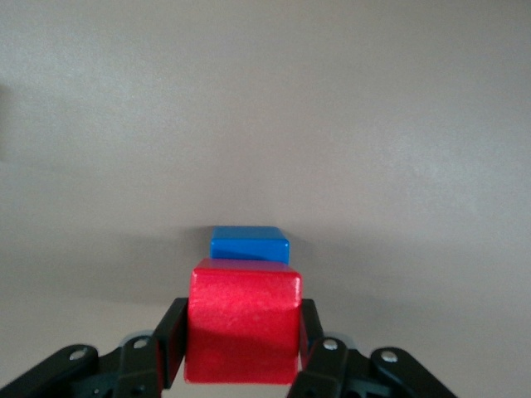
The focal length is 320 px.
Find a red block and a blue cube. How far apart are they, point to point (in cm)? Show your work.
Red block: pixel (241, 318), depth ~ 14.6 cm
Blue cube: pixel (250, 245), depth ~ 20.1 cm
Gap in the image plane ~ 2.6 cm
Depth gap = 20.1 - 14.6 = 5.5 cm
Total distance = sqrt(gap in the image plane**2 + depth gap**2) = sqrt(2.6**2 + 5.5**2) = 6.1 cm
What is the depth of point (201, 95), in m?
0.23
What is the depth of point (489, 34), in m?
0.26
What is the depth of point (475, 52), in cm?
25.6
